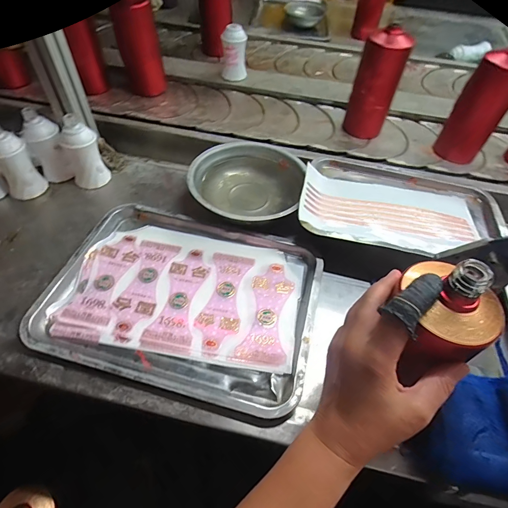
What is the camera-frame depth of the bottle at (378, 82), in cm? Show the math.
Edge pixels: (397, 25), (353, 136)
Physical size parallel to the image plane ≈ 23.1 cm
Size in the image = √((397 − 353)² + (136 − 25)²) = 119 px
Focal length ≈ 340 px
Distance = focal length × physical size ÷ size in the image = 340 × 23.1 ÷ 119 = 66.0 cm
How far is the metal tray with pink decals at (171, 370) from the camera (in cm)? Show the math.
Edge pixels: (24, 314), (301, 397)
Physical size parallel to the image plane ≈ 39.2 cm
Size in the image = √((301 − 24)² + (397 − 314)²) = 289 px
Distance = focal length × physical size ÷ size in the image = 340 × 39.2 ÷ 289 = 46.1 cm
